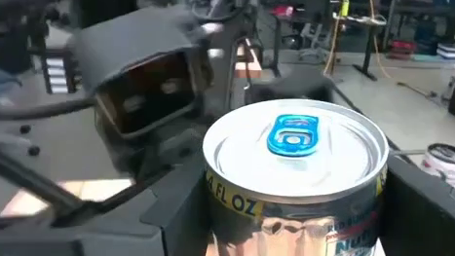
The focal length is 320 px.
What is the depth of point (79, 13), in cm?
17.8
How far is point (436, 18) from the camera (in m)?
4.711
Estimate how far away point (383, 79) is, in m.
4.441
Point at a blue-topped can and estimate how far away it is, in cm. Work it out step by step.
Position in the image: (295, 151)
Opposite edges: (210, 193), (379, 193)
Apparent span = 379 − 210 = 169 px
Real span ≈ 4.3 cm
Distance = focal length × real span ÷ apparent span = 320 × 4.3 ÷ 169 = 8.1 cm
